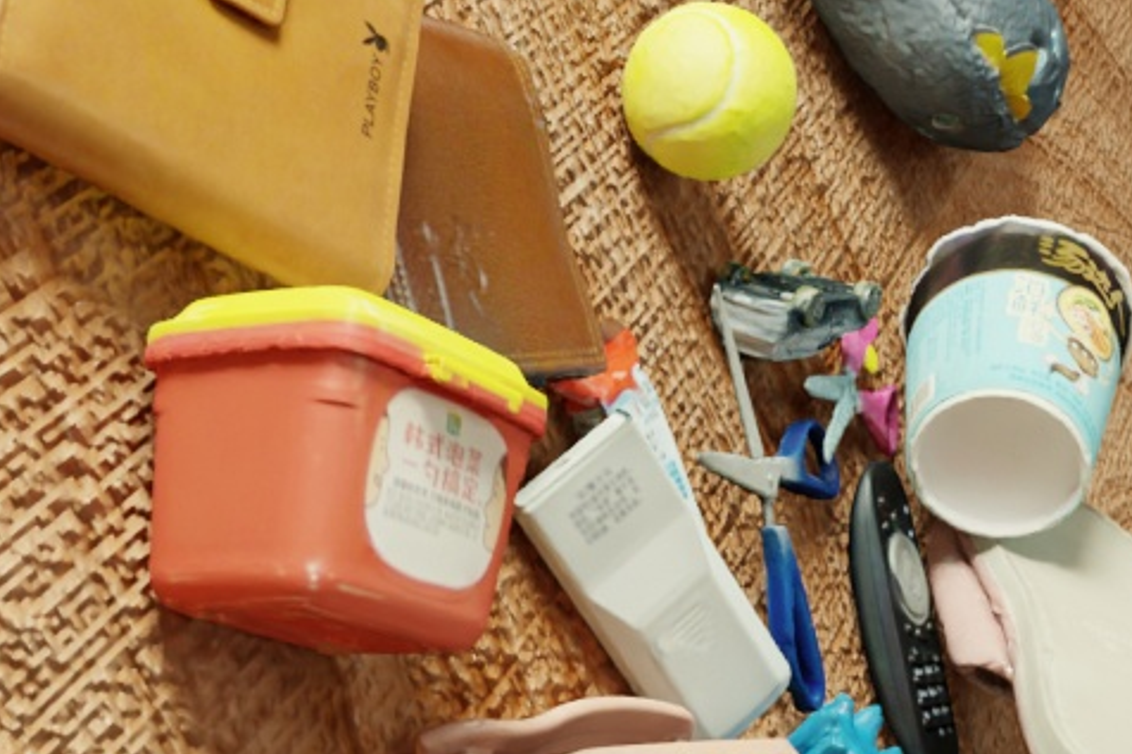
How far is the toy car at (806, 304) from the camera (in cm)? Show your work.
Opposite edges: (710, 307), (881, 298)
Real size across the view ≈ 6.8 cm
Size in pixels = √((881 − 710)² + (307 − 298)²) = 171 px
Focal length ≈ 2180 px
Depth = focal length × real size ÷ size in pixels = 2180 × 6.8 ÷ 171 = 86.7 cm
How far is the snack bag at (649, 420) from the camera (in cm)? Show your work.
Opposite edges: (624, 326), (698, 512)
Real size across the view ≈ 6.8 cm
Size in pixels = √((698 − 624)² + (512 − 326)²) = 200 px
Depth = focal length × real size ÷ size in pixels = 2180 × 6.8 ÷ 200 = 74.1 cm
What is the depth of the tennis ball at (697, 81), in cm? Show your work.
Opposite edges: (709, 1), (709, 182)
Real size across the view ≈ 6.7 cm
Size in pixels = 182 − 1 = 181 px
Depth = focal length × real size ÷ size in pixels = 2180 × 6.7 ÷ 181 = 80.7 cm
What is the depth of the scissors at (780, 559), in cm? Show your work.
Opposite edges: (722, 291), (807, 711)
Real size across the view ≈ 16.2 cm
Size in pixels = √((807 − 722)² + (711 − 291)²) = 429 px
Depth = focal length × real size ÷ size in pixels = 2180 × 16.2 ÷ 429 = 82.3 cm
